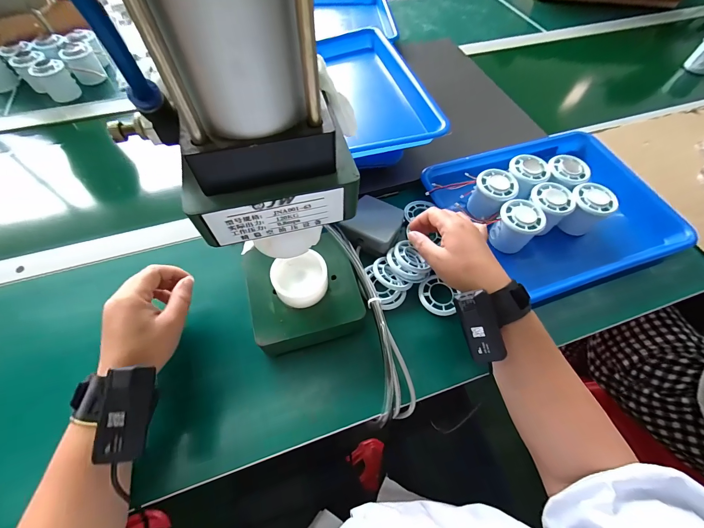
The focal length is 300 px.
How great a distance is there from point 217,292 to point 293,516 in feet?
1.226

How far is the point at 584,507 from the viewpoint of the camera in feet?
0.775

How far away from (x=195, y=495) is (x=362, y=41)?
1303 millimetres

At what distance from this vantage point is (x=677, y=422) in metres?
0.569

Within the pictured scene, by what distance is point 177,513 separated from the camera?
90.4cm

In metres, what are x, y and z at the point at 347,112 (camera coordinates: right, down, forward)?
(-0.004, -0.120, 0.242)

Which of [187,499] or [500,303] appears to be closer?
[500,303]

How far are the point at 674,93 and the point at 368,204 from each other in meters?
0.903

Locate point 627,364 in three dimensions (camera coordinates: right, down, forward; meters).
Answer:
(0.594, 0.216, 0.657)

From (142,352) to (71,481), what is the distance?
0.108 meters

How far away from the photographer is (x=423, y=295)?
399mm

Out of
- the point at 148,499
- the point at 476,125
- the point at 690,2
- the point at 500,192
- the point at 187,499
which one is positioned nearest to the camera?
the point at 148,499

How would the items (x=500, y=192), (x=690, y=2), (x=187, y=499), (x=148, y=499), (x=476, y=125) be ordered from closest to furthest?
(x=148, y=499)
(x=500, y=192)
(x=476, y=125)
(x=187, y=499)
(x=690, y=2)

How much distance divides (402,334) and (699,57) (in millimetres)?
960

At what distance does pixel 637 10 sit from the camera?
35.53 inches

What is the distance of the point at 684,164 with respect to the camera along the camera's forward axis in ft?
1.839

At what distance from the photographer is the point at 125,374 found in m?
0.235

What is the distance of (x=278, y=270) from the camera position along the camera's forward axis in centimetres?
33.9

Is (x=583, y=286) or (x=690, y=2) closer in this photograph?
(x=583, y=286)

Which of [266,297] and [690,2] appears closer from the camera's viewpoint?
[266,297]

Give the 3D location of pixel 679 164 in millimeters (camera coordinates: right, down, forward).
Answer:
(606, -184, 564)

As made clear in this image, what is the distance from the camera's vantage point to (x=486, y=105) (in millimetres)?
641

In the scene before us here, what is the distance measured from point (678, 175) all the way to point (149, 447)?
0.906 m
